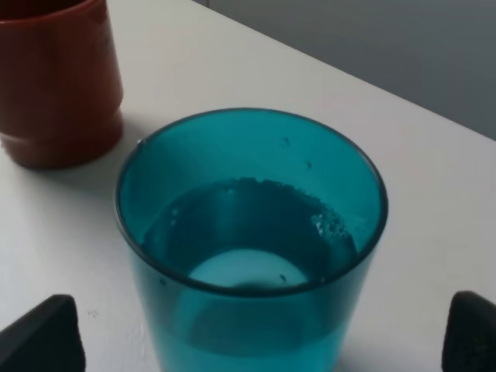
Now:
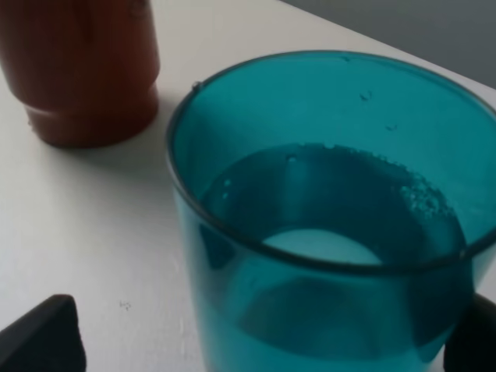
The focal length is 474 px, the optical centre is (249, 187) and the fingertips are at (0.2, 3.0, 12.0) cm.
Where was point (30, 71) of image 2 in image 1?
[3, 104]
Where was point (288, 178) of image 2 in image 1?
[226, 207]
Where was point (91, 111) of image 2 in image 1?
[60, 137]
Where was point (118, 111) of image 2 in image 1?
[85, 136]
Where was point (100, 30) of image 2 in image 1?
[67, 67]
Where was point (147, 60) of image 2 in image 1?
[111, 90]
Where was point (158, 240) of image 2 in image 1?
[122, 254]
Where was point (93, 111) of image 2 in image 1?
[62, 137]
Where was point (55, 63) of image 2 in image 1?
[27, 98]
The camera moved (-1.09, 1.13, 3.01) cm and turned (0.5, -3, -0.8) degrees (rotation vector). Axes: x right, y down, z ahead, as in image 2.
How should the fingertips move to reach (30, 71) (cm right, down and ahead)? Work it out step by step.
In image 1: (3, 104)
Lens distortion: small
Corrected for the turn = (3, 104) rotated by (-0.5, 3, 0.8) degrees = (35, 107)
Shift in y = 107 − 71 = 36 px
Pixels from centre = 107 − 187 = -80 px
Depth = (focal length × move down − pixels from centre × move ahead) ÷ shift = (474 × 1.13 − (-80) × 3.01) ÷ 36 = (535.62 − (-240.8)) ÷ 36 = 776.42 ÷ 36 = 21.6 cm
Right of the camera = (x − centre x) × depth ÷ focal length = (30 − 249) × 21.6 ÷ 474 = -10.0 cm
Down from the camera = (y − centre y) × depth ÷ focal length = (71 − 187) × 21.6 ÷ 474 = -5.3 cm
Offset = (right, down, depth) − fingertips = (-10.0, -5.3, 21.6) − (0.2, 3.0, 12.0) = (-10.2, -8.3, 9.6) cm
Would the fingertips close on that exact spot? no
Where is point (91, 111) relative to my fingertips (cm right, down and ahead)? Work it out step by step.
In image 1: (60, 137)
Lens distortion: small
Corrected for the turn = (60, 137) rotated by (-0.5, 3, 0.8) degrees = (89, 140)
Shift in y = 140 − 111 = 29 px
Pixels from centre = 140 − 187 = -47 px
Depth = (focal length × move down − pixels from centre × move ahead) ÷ shift = (474 × 1.13 − (-47) × 3.01) ÷ 29 = (535.62 − (-141.47)) ÷ 29 = 677.09 ÷ 29 = 23.3 cm
Right of the camera = (x − centre x) × depth ÷ focal length = (91 − 249) × 23.3 ÷ 474 = -7.8 cm
Down from the camera = (y − centre y) × depth ÷ focal length = (111 − 187) × 23.3 ÷ 474 = -3.7 cm
Offset = (right, down, depth) − fingertips = (-7.8, -3.7, 23.3) − (0.2, 3.0, 12.0) = (-8.0, -6.7, 11.3) cm
Would the fingertips close on that exact spot? no
